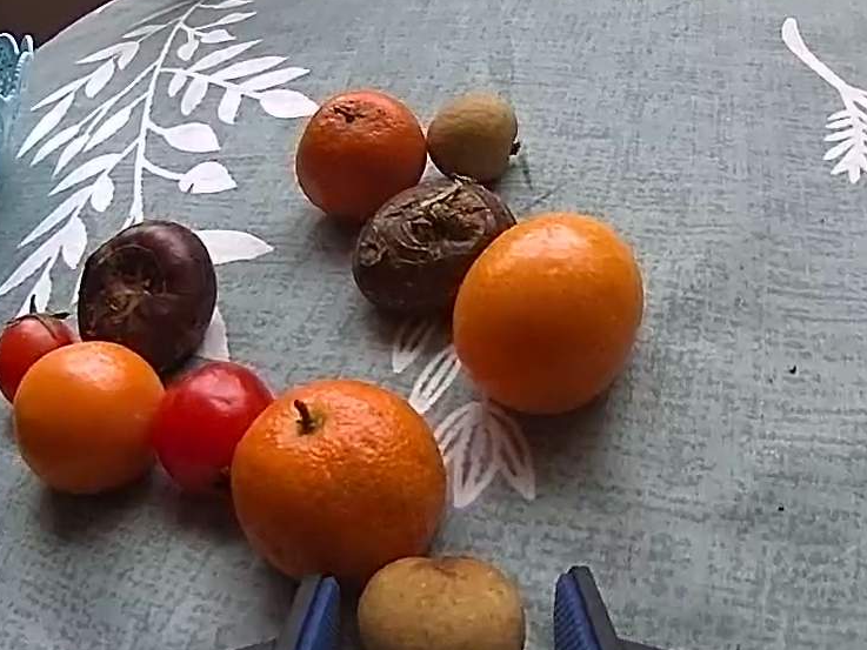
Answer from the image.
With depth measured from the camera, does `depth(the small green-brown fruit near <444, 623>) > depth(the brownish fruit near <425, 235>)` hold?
No.

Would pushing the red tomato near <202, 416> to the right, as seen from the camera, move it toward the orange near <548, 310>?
Yes.

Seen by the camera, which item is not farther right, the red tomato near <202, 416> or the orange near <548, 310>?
The red tomato.

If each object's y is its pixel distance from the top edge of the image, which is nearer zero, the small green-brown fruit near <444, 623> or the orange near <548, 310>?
The orange.

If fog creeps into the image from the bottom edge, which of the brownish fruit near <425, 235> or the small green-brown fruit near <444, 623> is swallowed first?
The small green-brown fruit.

